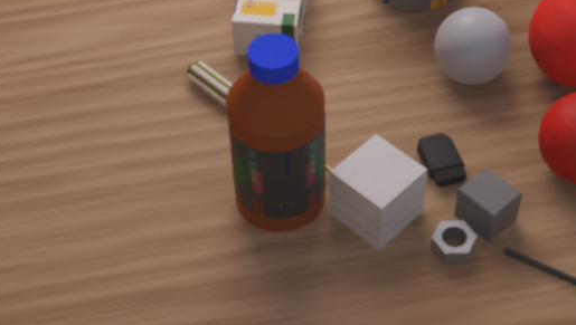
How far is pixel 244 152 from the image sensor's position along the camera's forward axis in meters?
0.661

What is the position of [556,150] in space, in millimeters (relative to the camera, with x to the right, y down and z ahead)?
(177, -8, 701)

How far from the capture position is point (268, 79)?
625 millimetres

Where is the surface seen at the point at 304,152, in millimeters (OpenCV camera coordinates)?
(10, -6, 658)

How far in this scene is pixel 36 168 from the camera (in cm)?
75.4

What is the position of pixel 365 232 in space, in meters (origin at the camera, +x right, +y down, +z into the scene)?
(0.050, 0.046, 0.700)

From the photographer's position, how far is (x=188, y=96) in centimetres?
79.5

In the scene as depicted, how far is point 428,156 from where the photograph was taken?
0.736 meters

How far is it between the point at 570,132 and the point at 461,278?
0.394 ft

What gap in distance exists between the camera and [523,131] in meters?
0.764

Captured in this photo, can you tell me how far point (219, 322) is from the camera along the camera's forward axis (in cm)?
66.9

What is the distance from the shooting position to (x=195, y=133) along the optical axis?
77.1 centimetres

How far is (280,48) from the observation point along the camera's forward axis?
62.8cm
